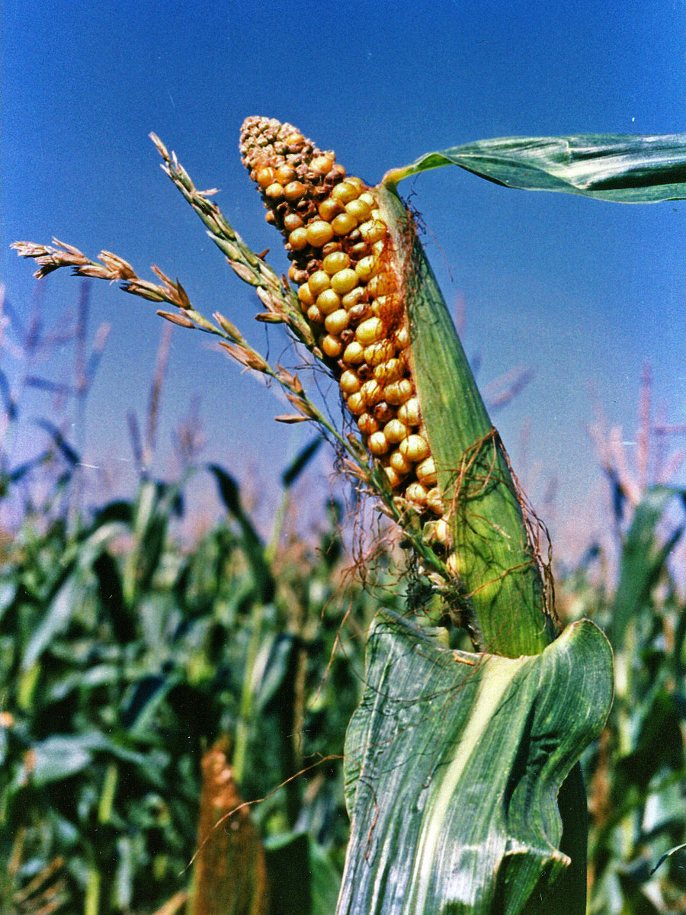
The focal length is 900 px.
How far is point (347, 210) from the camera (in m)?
0.306
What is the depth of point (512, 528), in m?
0.293
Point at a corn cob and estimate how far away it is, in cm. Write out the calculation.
Pixel: (351, 303)
Opposite edges: (277, 120), (453, 571)
Apparent size = √((453 − 277)² + (571 − 120)²) = 484 px
True size ≈ 16.4 cm
Distance from the camera = focal length × true size ÷ apparent size = 900 × 16.4 ÷ 484 = 30.5 cm
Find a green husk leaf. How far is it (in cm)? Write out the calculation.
Pixel: (468, 465)
Opposite edges: (392, 191), (523, 651)
Apparent size = √((523 − 392)² + (651 − 191)²) = 478 px
True size ≈ 15.6 cm
Distance from the camera = focal length × true size ÷ apparent size = 900 × 15.6 ÷ 478 = 29.4 cm
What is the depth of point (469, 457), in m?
0.293
